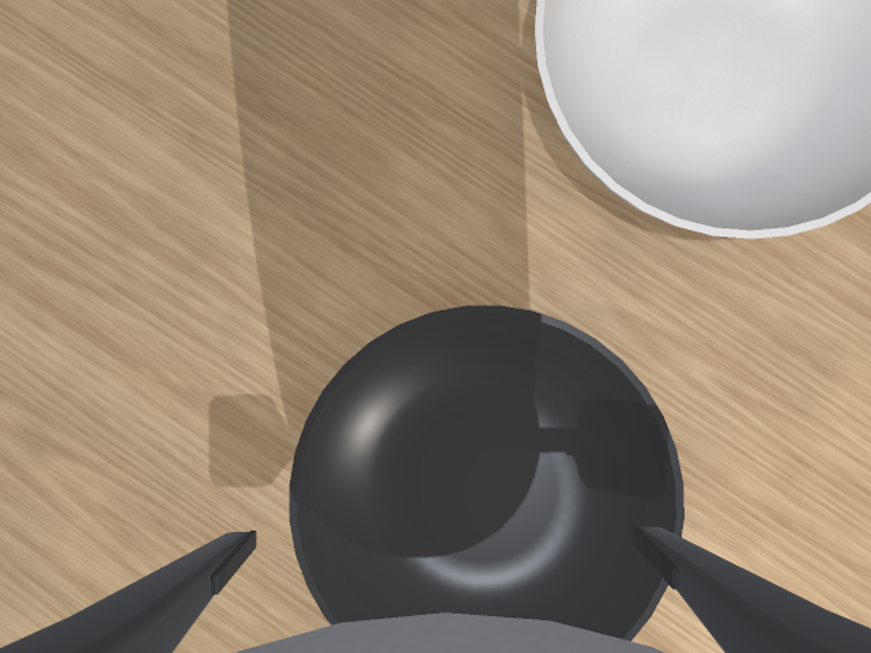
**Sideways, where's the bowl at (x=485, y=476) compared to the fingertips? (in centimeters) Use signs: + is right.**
1.8

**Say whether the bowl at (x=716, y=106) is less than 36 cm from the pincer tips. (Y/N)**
Y

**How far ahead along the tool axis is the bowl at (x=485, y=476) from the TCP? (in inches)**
3.6

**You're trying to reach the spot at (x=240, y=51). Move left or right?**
left

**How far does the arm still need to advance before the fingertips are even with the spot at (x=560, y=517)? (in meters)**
0.090

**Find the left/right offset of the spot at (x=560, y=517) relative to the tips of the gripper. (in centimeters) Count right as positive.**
4.9

